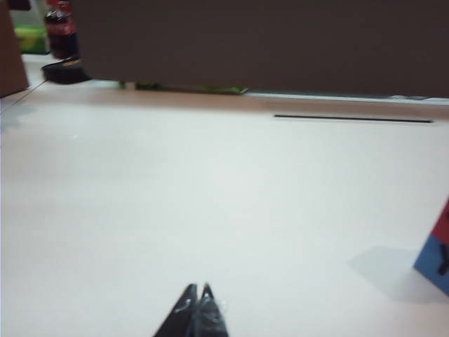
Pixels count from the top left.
With the gripper as reference, the blue block at (436, 263) sits to the right.
The axial distance from the jaws to the blue block at (436, 263) is 6.3 in.
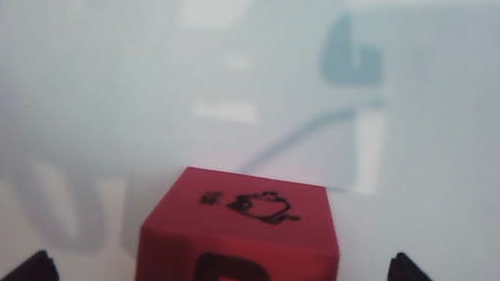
The axial distance from the jaws to the red block at (235, 255) is 0.3 in.
